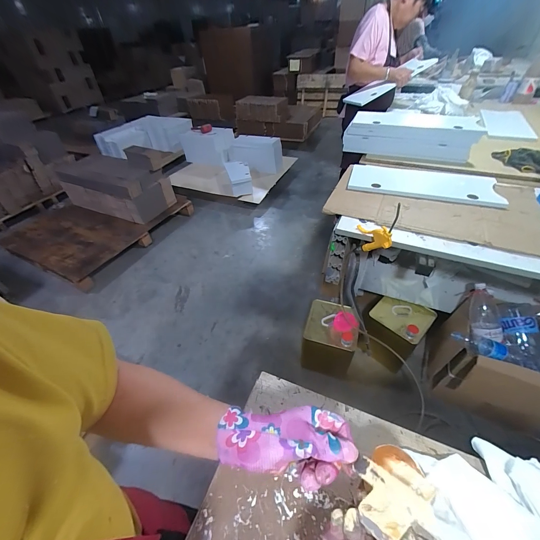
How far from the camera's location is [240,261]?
2.073m

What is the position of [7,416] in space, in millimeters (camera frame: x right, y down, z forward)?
(-157, 88, 154)

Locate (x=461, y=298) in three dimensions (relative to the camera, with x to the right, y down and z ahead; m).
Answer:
(0.834, 0.123, 1.122)

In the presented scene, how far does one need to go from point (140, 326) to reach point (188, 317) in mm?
337

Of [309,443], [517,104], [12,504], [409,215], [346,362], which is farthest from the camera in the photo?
[517,104]

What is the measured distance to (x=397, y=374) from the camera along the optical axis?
1326 millimetres

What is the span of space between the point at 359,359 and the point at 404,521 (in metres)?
1.304

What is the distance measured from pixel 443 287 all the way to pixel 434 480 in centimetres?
98.8

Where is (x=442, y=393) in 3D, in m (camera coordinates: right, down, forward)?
(0.780, 0.556, 1.163)

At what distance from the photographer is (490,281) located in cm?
106.3

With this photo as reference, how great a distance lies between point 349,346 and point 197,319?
99.7cm

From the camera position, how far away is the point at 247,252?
7.116 feet

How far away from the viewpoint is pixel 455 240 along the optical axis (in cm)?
73.5

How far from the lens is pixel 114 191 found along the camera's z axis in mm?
2330

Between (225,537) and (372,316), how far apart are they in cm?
110.8

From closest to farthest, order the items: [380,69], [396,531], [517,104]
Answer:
[396,531]
[380,69]
[517,104]

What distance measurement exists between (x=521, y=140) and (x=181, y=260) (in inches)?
87.45

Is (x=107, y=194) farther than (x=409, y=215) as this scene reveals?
Yes

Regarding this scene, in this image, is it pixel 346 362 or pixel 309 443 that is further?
pixel 346 362

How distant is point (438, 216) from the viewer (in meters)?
0.818

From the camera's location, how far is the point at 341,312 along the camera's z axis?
4.135 ft

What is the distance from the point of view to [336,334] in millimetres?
1176

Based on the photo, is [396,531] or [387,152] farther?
[387,152]
